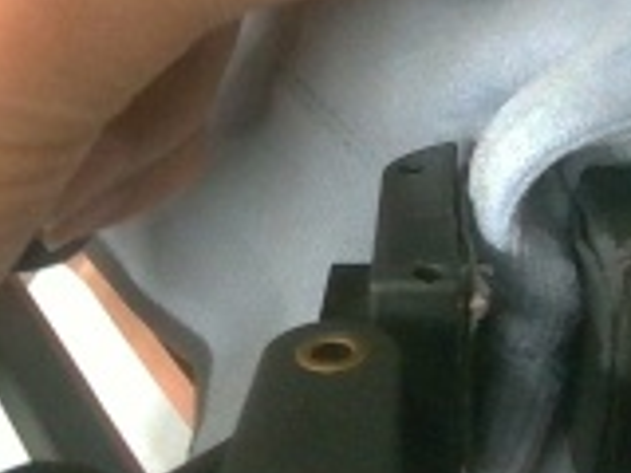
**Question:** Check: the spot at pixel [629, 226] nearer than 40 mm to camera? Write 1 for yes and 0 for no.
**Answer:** 0

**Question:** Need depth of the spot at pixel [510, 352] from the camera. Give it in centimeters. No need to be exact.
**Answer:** 9

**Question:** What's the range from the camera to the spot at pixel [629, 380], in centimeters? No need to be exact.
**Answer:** 8

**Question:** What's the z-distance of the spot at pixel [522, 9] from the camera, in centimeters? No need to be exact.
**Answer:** 9

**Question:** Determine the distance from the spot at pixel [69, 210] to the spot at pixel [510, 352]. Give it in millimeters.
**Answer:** 54

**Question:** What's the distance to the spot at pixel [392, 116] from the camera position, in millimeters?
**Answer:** 109

